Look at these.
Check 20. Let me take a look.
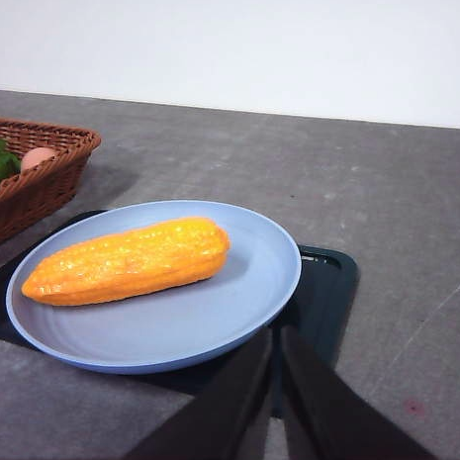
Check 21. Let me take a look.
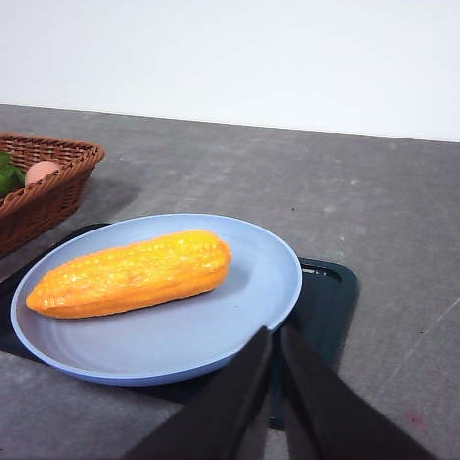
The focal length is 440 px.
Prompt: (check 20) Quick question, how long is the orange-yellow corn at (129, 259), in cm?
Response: ~13.8 cm

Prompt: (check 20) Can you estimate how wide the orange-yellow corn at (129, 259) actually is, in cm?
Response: ~4.5 cm

